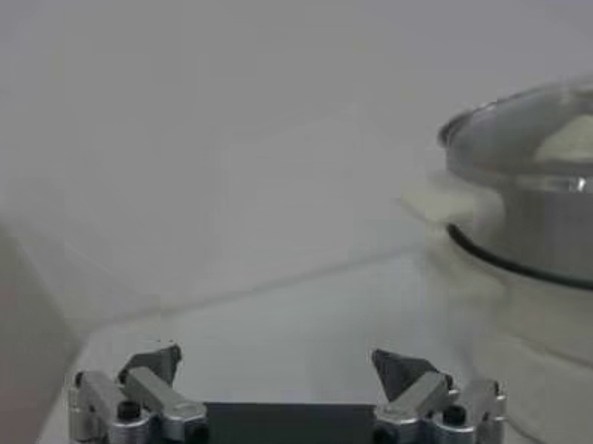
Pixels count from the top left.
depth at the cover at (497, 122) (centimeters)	41
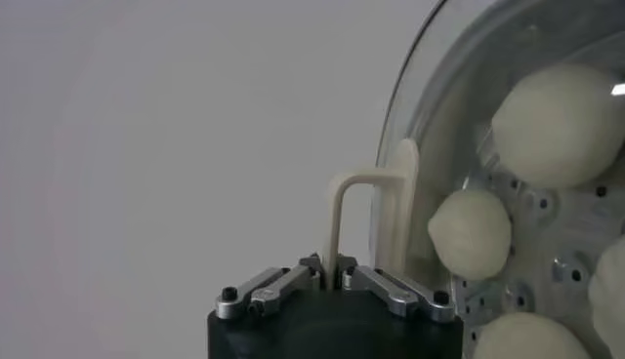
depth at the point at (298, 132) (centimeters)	49
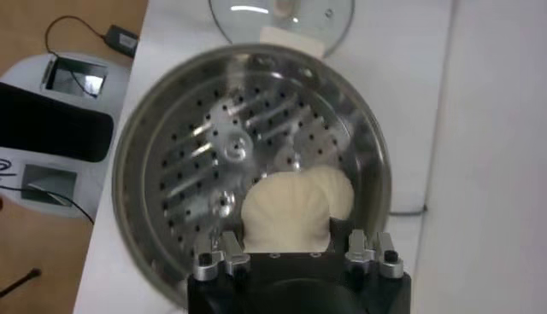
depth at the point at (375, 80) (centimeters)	55
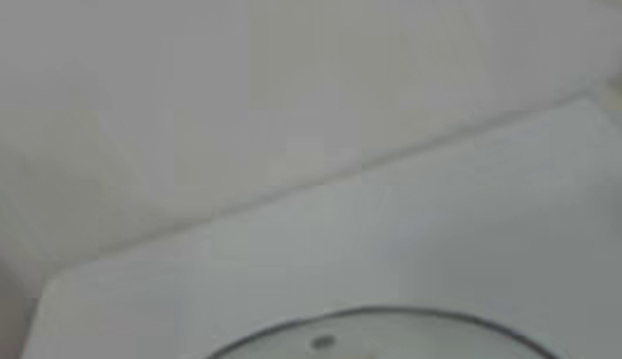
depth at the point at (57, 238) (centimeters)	66
